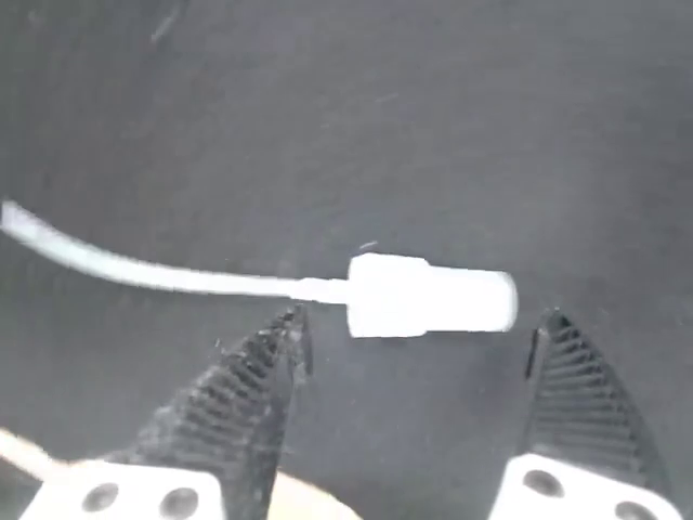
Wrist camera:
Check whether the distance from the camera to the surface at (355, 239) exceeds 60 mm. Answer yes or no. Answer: yes
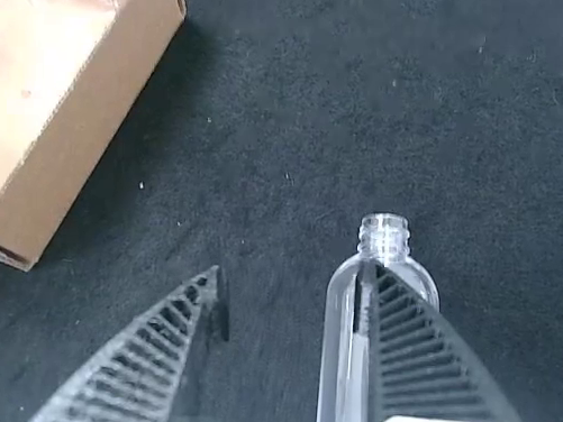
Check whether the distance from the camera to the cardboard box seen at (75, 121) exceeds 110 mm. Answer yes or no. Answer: yes
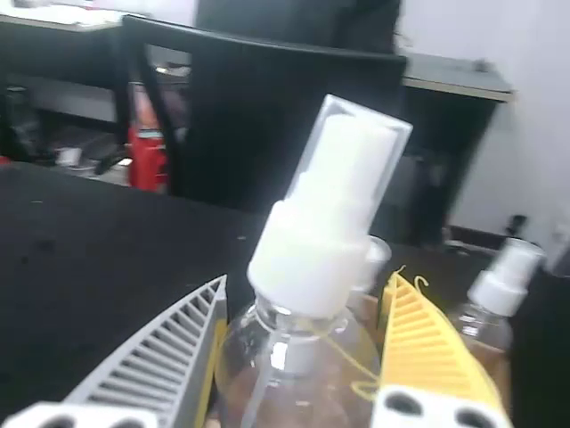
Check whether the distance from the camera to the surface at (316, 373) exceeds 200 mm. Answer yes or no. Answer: no
